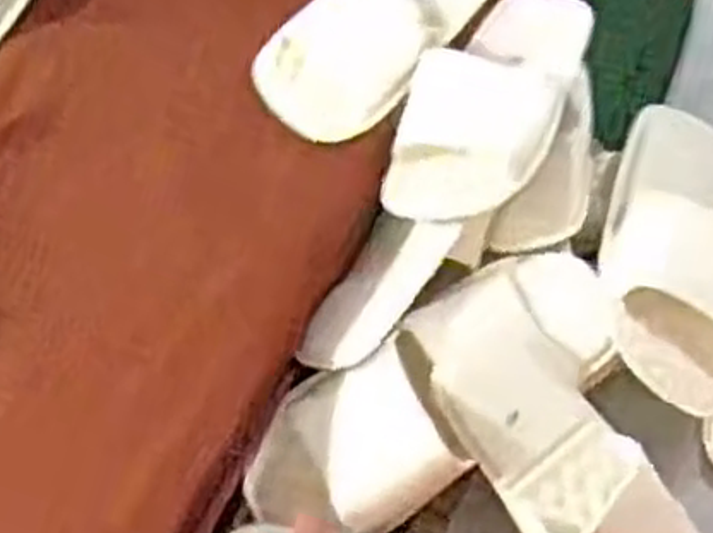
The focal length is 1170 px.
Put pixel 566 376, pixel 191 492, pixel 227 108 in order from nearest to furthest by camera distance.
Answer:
pixel 191 492 < pixel 566 376 < pixel 227 108

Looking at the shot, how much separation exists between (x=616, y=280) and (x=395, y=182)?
0.542ft

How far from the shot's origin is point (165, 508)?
701 mm

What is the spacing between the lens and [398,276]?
0.781 metres

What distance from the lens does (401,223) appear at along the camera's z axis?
2.716 feet

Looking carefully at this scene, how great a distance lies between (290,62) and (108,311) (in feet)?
0.724

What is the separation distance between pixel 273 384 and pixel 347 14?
27.3 cm

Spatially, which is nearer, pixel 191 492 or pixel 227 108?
pixel 191 492

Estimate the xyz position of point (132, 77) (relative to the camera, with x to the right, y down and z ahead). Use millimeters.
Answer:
(-165, -139, 863)

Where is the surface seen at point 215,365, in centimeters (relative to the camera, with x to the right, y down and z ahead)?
(-9.2, 6.4, 75.5)

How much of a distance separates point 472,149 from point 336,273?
12.4cm

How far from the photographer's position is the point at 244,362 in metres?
0.757

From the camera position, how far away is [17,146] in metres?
0.816

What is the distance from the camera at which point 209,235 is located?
80.3cm

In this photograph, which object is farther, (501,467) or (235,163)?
(235,163)

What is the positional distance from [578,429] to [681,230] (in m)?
0.169

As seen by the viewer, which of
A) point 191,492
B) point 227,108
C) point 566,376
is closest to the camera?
point 191,492

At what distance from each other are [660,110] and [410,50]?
0.719ft

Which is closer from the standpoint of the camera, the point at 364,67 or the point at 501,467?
the point at 501,467

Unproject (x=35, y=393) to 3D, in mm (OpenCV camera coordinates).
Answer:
(-202, 80, 731)

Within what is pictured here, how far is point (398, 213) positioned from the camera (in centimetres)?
81.0

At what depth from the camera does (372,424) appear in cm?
73.5

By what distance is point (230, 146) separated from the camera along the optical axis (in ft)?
2.745
